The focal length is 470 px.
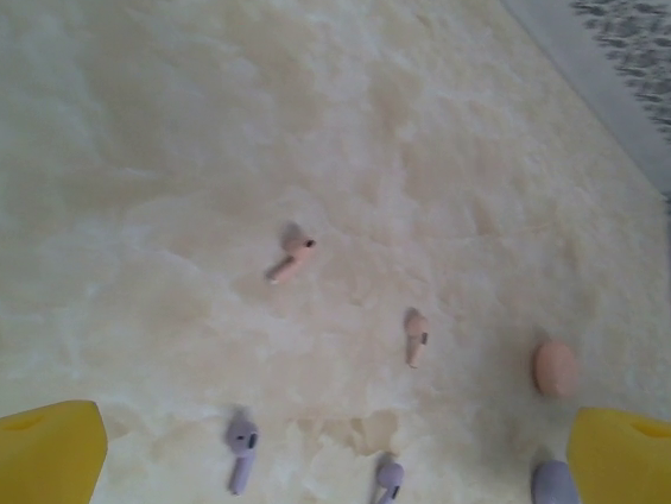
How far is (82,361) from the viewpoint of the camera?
0.594 feet

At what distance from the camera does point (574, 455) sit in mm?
93

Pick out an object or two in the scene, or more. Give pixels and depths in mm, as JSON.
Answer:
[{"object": "pink case", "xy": [555, 367], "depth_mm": 390}, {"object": "purple earbuds", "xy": [241, 449], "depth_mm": 213}, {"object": "purple case", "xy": [555, 492], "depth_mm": 359}]

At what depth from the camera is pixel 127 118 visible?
0.684 ft

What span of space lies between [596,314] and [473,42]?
0.316 m

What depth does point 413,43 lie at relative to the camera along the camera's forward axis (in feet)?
1.191

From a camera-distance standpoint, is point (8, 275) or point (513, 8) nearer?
point (8, 275)

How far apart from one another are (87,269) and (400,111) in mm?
237

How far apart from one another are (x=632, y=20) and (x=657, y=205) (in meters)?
0.328

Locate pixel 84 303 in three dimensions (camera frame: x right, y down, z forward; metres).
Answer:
(-0.100, 0.021, 0.185)

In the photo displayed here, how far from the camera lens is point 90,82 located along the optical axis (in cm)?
20.0

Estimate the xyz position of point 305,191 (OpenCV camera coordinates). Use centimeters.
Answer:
(-1.7, -3.4, 26.8)

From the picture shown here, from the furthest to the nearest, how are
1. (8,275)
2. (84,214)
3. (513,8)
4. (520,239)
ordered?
1. (513,8)
2. (520,239)
3. (84,214)
4. (8,275)

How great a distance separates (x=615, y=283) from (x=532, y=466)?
28.5 centimetres

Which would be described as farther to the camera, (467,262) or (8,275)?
(467,262)

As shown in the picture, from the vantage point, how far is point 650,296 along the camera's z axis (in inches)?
24.94

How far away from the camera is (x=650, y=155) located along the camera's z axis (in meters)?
0.710

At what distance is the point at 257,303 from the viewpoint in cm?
23.6
